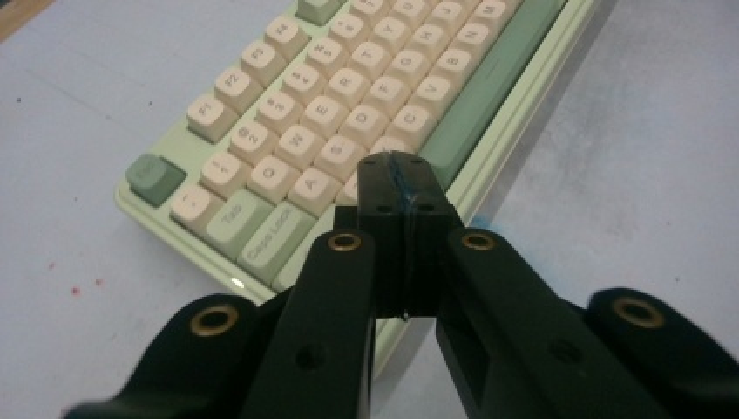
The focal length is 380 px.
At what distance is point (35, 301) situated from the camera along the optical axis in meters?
0.186

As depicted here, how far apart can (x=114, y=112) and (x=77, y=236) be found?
86 mm

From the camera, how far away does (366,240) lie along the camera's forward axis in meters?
0.079

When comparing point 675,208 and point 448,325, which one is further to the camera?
point 675,208

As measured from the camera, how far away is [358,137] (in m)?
0.164

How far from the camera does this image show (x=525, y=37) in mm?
175

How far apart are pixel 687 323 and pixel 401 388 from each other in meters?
0.105

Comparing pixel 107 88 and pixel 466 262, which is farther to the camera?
pixel 107 88

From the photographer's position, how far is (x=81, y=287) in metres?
0.186

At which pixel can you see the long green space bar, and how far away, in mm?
(487, 86), 165 mm

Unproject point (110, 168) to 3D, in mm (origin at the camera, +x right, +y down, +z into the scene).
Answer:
(-151, -24, 218)

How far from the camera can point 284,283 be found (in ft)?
0.451

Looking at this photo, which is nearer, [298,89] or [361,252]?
[361,252]

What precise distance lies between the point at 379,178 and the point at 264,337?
0.053 meters

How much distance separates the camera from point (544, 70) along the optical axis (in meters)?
0.176

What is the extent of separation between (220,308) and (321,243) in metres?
0.023

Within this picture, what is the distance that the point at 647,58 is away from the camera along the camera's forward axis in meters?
0.193

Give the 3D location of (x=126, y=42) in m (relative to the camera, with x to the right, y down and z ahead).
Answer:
(-0.176, -0.121, 0.270)
